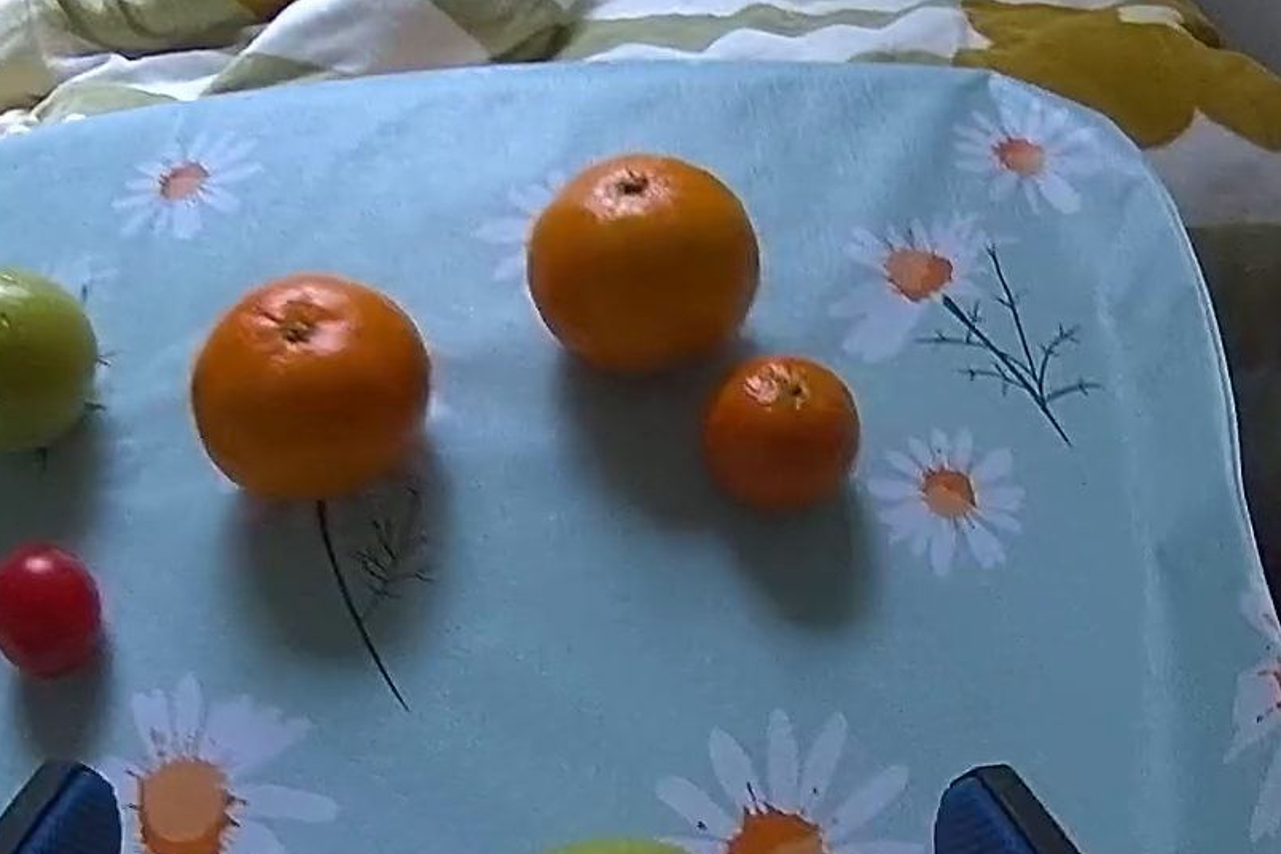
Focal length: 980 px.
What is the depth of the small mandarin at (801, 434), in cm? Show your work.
Physical size ≈ 3.7 cm
Endpoints: (701, 434), (859, 434)
Size in pixels = 859 - 701 = 158 px
Distance = focal length · physical size / size in pixels = 980 · 3.7 / 158 = 22.9 cm
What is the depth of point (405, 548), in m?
0.241
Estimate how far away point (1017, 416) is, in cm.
23.9
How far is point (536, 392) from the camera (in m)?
0.259
